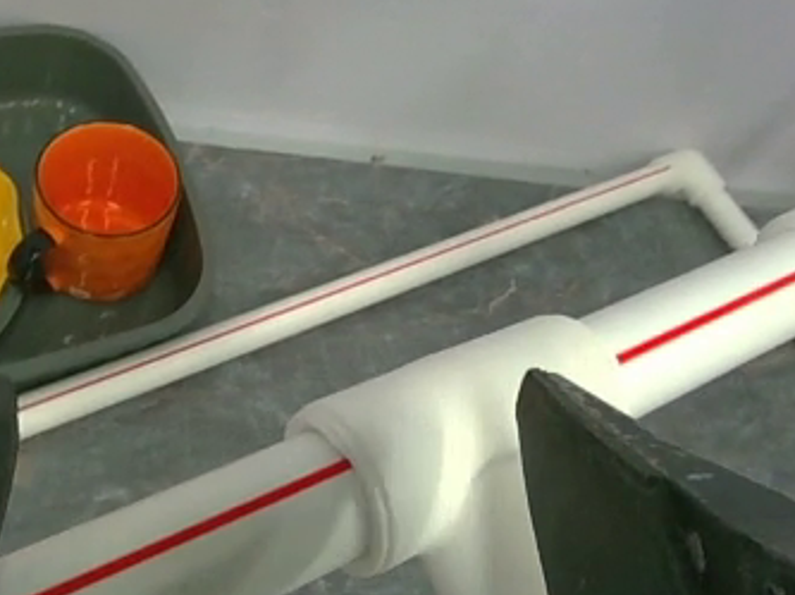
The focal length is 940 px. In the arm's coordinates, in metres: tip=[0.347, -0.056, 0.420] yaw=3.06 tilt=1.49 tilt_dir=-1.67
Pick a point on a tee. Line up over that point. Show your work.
Tee: at (452, 457)
Spot straight below the gripper: (231, 459)
Error right in the image ≈ 0.037 m
Error up in the image ≈ 0.000 m
Image right, in the arm's axes = (cos(yaw), sin(yaw)) = (cos(3.06), sin(3.06)) = (-0.997, 0.082)
Image up, in the arm's axes = (-sin(yaw), cos(yaw)) = (-0.082, -0.997)
Move = error right * image right + error up * image up = 0.037 * (-0.997, 0.082) + 0.000 * (-0.082, -0.997) = (-0.037, 0.003) m
Goal = tip + move = (0.347, -0.056) + (-0.037, 0.003) = (0.310, -0.053) m
Distance to move = sqrt((-0.037)^2 + 0.003^2) = 0.037 m
Lined up before moving (within 0.02 m)? 0.037 >= 0.02, so no
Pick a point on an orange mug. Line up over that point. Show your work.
Orange mug: at (106, 206)
Spot straight below the gripper: (231, 459)
Error right in the image ≈ -0.021 m
Error up in the image ≈ 0.294 m
Image right, in the arm's axes = (cos(yaw), sin(yaw)) = (cos(3.06), sin(3.06)) = (-0.997, 0.082)
Image up, in the arm's axes = (-sin(yaw), cos(yaw)) = (-0.082, -0.997)
Move = error right * image right + error up * image up = -0.021 * (-0.997, 0.082) + 0.294 * (-0.082, -0.997) = (-0.003, -0.295) m
Goal = tip + move = (0.347, -0.056) + (-0.003, -0.295) = (0.344, -0.351) m
Distance to move = sqrt((-0.003)^2 + (-0.295)^2) = 0.295 m
Lined up before moving (within 0.02 m)? 0.295 >= 0.02, so no
